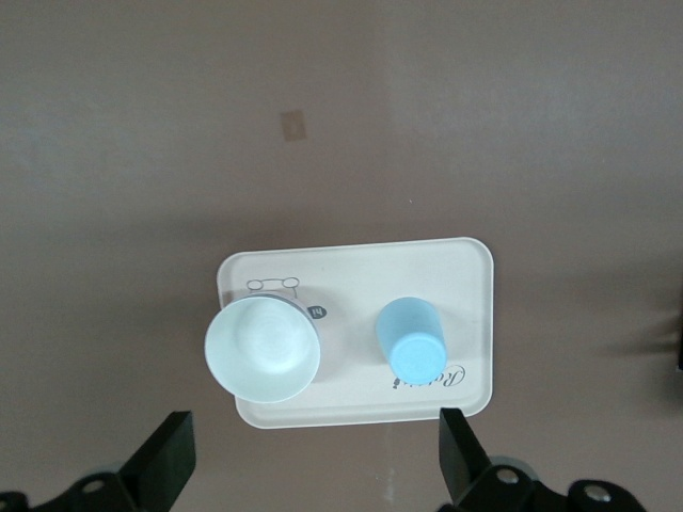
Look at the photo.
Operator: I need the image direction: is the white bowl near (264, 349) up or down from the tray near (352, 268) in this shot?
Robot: Down
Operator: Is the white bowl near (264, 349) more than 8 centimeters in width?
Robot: Yep
